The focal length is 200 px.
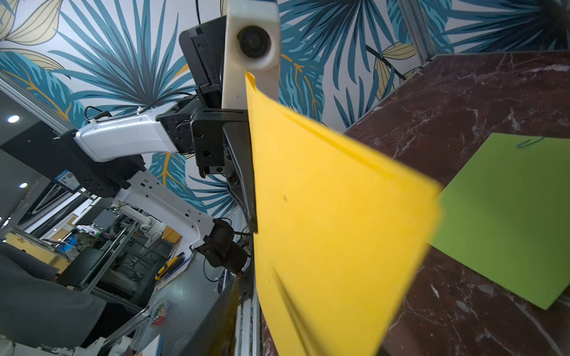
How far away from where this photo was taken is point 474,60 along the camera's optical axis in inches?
18.53

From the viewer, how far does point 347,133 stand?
0.65 metres

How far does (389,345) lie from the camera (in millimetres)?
255

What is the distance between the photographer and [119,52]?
0.56 meters

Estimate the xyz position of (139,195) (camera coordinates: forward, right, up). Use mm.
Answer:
(393, -275, -36)

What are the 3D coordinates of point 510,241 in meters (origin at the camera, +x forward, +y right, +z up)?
(0.240, 0.277, -0.074)

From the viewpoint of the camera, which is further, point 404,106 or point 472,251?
point 404,106

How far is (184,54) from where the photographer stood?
21.4cm

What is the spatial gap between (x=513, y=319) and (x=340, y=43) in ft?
2.18

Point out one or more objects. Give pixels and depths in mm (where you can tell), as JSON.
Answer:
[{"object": "clip", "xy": [529, 142]}, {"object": "sheet", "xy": [333, 215]}, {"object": "lime green document", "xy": [509, 215], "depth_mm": 256}]

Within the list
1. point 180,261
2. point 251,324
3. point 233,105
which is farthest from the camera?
point 180,261

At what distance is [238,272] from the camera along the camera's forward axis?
1.702 ft

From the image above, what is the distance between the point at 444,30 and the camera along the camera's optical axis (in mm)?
545

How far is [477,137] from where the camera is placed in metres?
0.35

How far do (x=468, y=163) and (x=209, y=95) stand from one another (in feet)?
1.36

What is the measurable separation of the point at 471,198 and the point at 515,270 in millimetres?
103

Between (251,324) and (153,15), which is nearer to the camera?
(251,324)

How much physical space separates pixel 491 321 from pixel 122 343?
101.6cm
